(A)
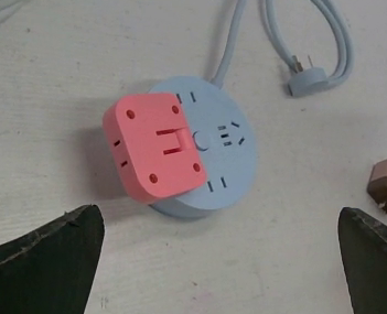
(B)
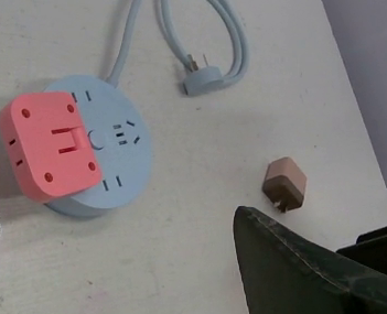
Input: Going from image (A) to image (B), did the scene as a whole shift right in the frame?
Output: No.
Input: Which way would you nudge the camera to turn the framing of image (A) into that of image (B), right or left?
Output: Right.
